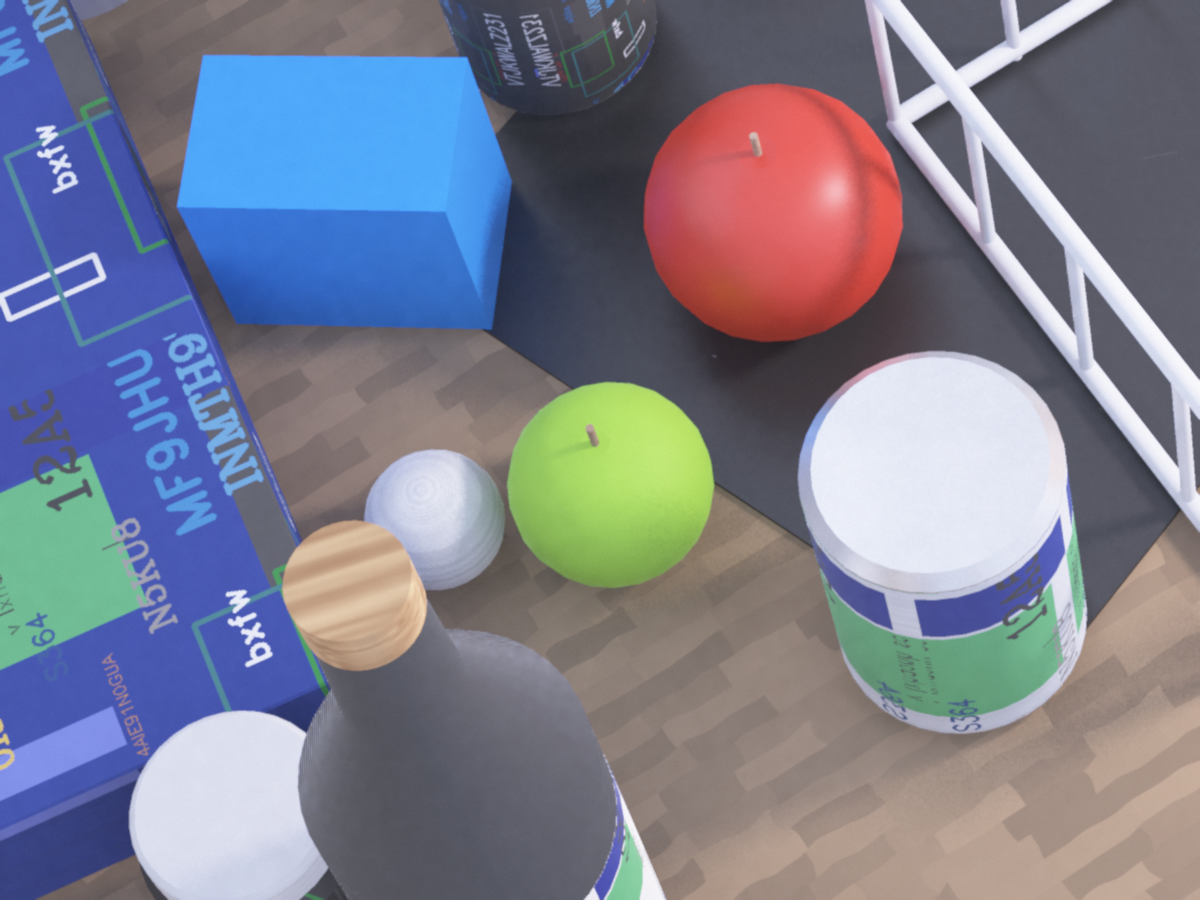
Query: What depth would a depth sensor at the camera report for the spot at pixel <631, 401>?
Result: 1.23m.
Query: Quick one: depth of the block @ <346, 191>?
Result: 1.25m.
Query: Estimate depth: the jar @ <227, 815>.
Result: 1.14m.
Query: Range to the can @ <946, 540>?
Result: 1.13m.
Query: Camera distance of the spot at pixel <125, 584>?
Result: 1.23m.
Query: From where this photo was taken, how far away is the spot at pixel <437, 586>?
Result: 1.25m.
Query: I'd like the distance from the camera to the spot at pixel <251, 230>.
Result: 1.26m.
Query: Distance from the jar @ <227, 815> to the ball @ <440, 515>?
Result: 0.14m.
